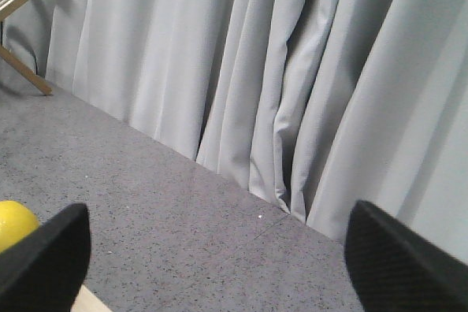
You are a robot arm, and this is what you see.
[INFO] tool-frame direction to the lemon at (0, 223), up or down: down
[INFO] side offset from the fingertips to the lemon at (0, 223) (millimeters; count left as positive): 188
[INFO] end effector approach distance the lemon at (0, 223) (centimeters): 18.3
